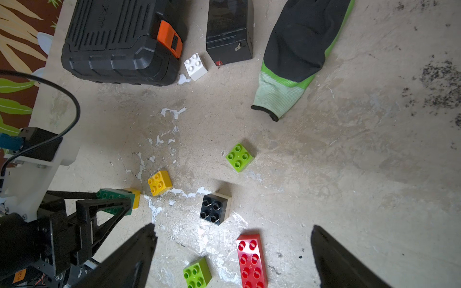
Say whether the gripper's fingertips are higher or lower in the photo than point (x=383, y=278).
Higher
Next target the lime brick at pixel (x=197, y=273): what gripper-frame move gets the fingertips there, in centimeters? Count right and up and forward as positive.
(-4.9, -18.3, 7.3)
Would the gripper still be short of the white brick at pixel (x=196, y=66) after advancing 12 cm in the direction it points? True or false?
True
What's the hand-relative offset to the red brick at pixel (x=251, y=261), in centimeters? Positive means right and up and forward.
(2.9, -14.4, 6.7)
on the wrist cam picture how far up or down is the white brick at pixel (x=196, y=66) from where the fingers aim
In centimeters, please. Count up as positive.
7.3
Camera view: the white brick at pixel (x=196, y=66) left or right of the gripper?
left
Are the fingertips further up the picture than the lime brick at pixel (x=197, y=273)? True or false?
True
